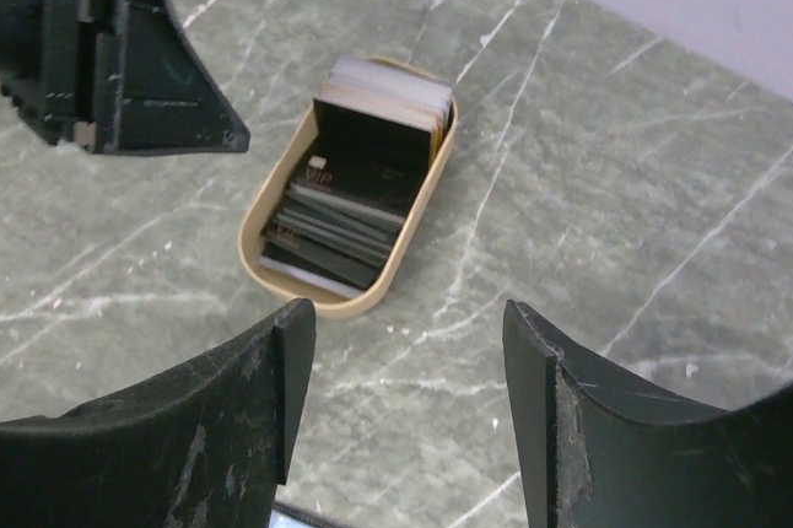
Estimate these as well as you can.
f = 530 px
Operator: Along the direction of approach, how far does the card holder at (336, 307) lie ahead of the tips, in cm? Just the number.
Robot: 11.4
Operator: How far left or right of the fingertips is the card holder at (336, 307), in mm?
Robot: left by 55
